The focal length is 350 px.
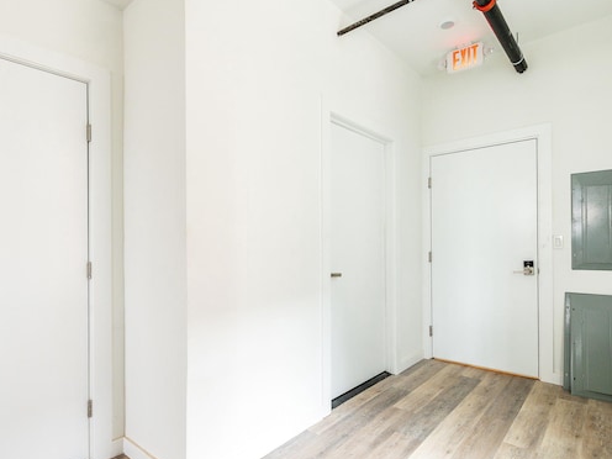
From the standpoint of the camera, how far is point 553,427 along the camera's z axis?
226 centimetres

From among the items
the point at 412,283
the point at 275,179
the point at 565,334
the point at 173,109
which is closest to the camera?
the point at 173,109

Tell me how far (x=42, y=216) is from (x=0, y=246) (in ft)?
0.77

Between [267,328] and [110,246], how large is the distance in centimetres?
107

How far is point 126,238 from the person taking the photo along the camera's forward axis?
7.19ft

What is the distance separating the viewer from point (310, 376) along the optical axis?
93.1 inches

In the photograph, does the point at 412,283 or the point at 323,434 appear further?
the point at 412,283

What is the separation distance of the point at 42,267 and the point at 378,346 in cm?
256

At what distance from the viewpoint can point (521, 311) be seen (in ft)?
10.3

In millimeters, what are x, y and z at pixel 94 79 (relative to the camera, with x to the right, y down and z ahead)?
(-1238, -879, 2134)

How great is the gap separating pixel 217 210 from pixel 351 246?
4.40ft

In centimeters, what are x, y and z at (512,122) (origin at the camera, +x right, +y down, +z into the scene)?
(190, -98, 322)

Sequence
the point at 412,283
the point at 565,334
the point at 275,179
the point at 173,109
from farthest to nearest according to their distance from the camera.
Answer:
1. the point at 412,283
2. the point at 565,334
3. the point at 275,179
4. the point at 173,109

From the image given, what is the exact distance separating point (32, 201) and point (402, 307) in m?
2.91

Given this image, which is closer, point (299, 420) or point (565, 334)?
point (299, 420)

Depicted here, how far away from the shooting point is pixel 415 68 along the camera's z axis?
11.7ft

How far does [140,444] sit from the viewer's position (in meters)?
2.05

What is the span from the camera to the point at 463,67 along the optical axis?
9.68 feet

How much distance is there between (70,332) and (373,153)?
2.57 metres

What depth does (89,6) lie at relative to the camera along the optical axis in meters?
2.13

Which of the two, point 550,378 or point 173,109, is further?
point 550,378

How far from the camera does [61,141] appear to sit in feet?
6.73

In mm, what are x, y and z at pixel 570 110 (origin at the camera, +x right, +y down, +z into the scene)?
(2228, -1000, 2930)
